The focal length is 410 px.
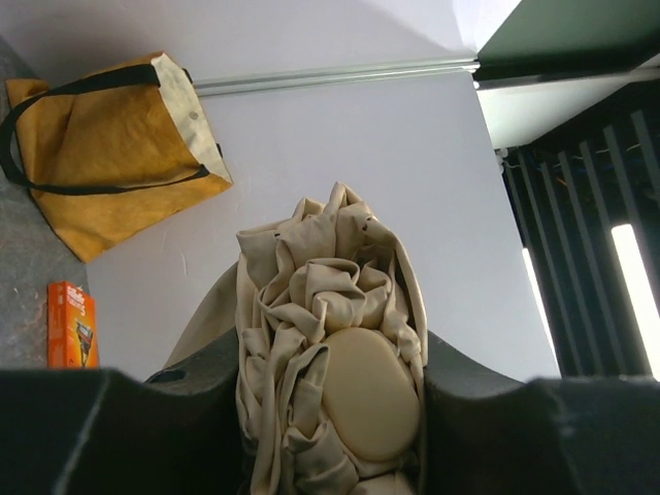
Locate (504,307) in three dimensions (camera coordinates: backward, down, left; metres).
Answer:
(-0.914, 0.134, -0.383)

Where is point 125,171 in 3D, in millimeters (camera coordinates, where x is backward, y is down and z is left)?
(-581, -111, 305)

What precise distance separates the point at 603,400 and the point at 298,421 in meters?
0.058

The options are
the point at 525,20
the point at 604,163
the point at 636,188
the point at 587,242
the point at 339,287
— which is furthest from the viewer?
the point at 587,242

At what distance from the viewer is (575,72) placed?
151.1cm

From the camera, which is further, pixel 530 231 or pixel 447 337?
pixel 530 231

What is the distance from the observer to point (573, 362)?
236.4cm

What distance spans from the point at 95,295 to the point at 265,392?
81.5 cm

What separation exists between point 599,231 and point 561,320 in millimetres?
615

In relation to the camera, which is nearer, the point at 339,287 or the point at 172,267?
the point at 339,287

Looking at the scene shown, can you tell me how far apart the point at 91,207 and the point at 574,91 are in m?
1.788

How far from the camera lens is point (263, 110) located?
0.890m

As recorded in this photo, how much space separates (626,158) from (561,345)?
3.861ft

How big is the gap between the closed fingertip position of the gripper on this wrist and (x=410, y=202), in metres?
0.797

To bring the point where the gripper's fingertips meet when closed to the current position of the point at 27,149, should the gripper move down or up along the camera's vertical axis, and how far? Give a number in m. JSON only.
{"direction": "up", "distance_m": 0.162}

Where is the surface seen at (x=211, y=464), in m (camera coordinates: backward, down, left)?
(-0.064, 0.034, 0.020)

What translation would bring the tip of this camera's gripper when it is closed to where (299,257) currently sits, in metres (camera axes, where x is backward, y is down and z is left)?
(0.047, -0.017, 0.007)

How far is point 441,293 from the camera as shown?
2.933ft

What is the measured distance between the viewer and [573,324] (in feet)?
7.561

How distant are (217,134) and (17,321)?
1.703 feet

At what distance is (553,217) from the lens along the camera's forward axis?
7.551ft

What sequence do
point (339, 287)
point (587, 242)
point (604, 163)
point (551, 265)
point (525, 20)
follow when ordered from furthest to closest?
point (551, 265) → point (587, 242) → point (604, 163) → point (525, 20) → point (339, 287)

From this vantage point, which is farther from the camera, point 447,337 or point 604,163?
point 604,163

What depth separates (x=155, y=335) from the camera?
0.771m

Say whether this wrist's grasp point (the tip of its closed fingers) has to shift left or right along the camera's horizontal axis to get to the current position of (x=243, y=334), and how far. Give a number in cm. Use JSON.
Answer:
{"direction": "left", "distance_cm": 1.9}

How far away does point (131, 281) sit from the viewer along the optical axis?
2.559 ft

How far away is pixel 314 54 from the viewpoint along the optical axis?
0.850 m
